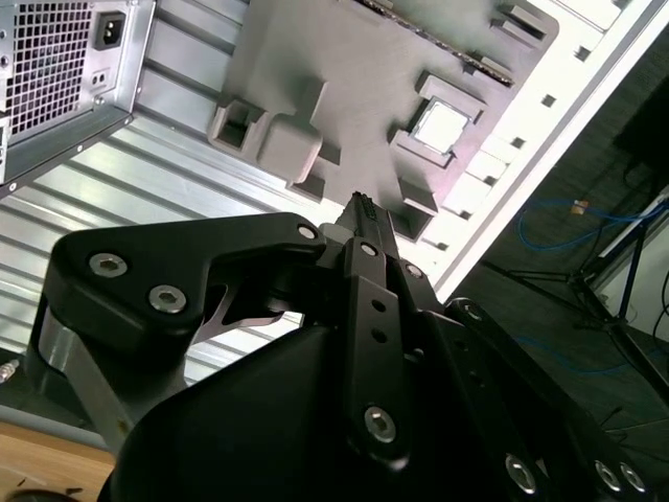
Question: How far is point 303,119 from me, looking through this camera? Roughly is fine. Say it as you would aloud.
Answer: two hundred twenty-eight millimetres

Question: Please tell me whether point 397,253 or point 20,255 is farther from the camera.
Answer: point 20,255

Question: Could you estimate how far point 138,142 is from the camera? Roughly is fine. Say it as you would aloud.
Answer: three hundred seventy-three millimetres

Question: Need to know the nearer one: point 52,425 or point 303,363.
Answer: point 303,363

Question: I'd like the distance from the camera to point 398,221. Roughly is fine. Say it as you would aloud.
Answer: three hundred eighty-four millimetres

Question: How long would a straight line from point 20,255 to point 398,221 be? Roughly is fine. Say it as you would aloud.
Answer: four hundred four millimetres

